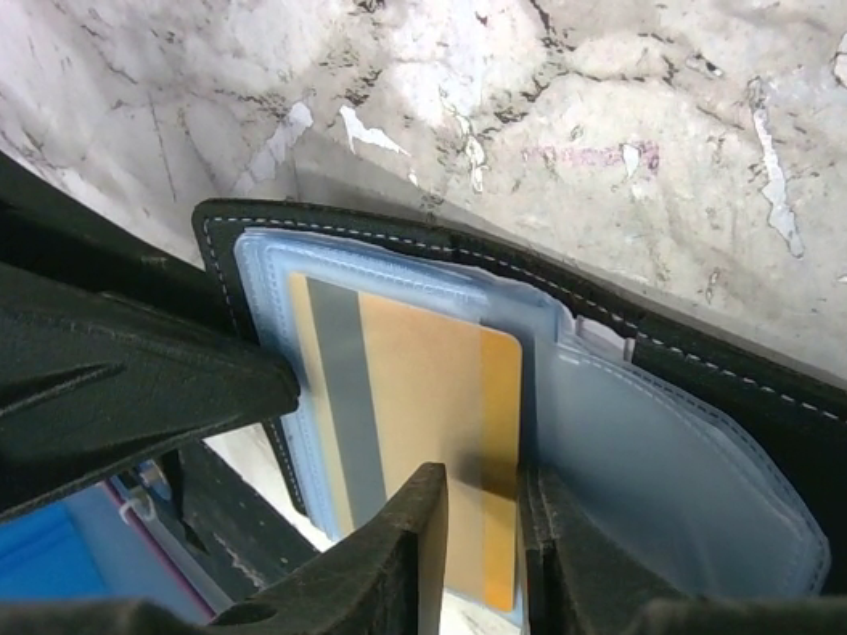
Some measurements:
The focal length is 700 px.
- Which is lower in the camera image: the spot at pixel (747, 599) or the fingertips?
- the spot at pixel (747, 599)
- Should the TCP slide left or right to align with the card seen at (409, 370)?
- left
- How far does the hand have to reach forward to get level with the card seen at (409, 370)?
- roughly 0.6 in
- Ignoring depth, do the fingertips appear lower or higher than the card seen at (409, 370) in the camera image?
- lower
